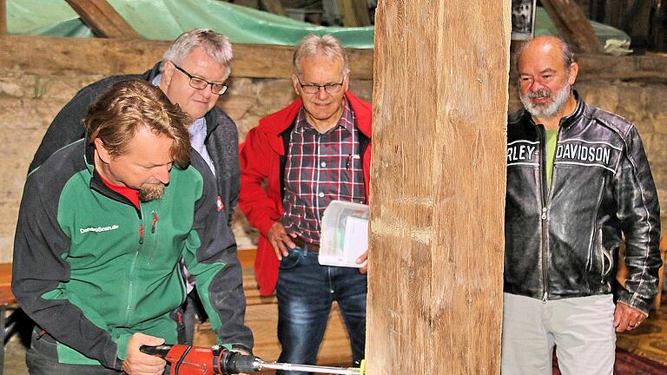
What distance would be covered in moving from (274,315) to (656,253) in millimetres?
2377

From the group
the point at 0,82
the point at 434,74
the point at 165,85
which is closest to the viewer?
the point at 434,74

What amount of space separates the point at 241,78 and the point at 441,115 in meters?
3.93

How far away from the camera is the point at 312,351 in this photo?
141 inches

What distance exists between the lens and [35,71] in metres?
5.02

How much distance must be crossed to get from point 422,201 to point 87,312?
1077 mm

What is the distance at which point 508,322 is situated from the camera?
333cm

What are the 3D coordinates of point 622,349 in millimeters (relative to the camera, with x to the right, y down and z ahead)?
(1791, 1005, 5344)

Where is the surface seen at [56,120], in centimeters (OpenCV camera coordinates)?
(-92, -22, 285)

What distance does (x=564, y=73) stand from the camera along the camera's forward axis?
3309 millimetres

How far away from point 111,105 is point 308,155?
1349mm

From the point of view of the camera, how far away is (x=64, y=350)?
236 centimetres

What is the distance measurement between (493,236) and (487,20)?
46 centimetres

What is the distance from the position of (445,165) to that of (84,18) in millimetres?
3786

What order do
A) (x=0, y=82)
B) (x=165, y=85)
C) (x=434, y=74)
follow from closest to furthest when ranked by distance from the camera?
(x=434, y=74)
(x=165, y=85)
(x=0, y=82)

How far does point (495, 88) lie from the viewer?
5.98 ft

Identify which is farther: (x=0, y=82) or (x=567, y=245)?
(x=0, y=82)

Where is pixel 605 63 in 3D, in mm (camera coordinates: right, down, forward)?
(1958, -890, 6195)

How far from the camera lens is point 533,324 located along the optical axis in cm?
327

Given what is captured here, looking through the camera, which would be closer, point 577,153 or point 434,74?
point 434,74

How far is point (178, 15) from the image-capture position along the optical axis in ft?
17.7

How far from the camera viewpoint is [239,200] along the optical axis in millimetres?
3836

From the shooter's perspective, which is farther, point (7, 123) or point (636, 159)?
point (7, 123)
